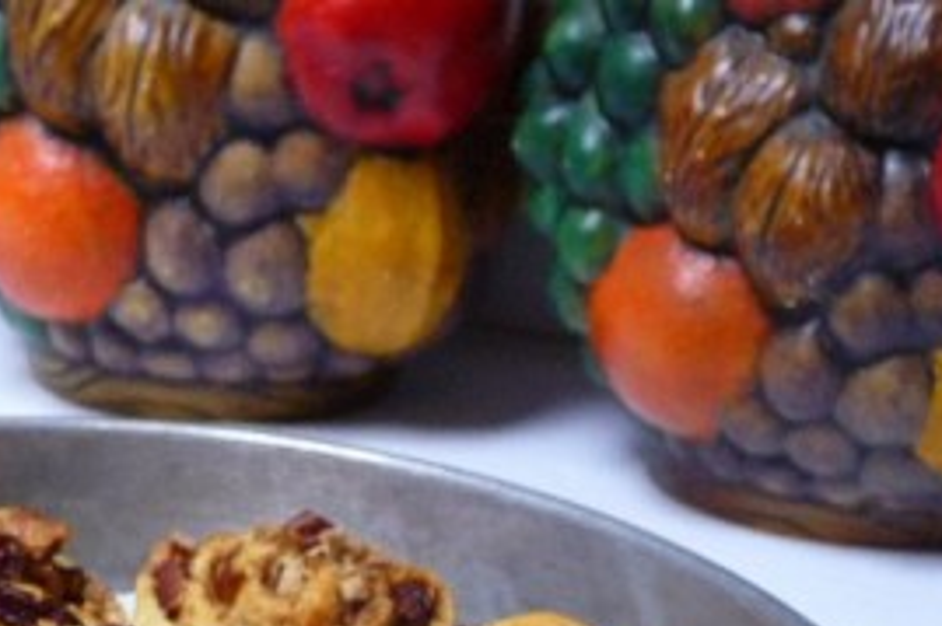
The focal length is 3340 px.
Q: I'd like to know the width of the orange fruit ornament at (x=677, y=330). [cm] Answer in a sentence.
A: The orange fruit ornament at (x=677, y=330) measures 4.1 cm across.
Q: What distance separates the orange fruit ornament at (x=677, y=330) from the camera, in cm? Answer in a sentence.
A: From where the picture was taken, the orange fruit ornament at (x=677, y=330) is about 61.1 cm away.
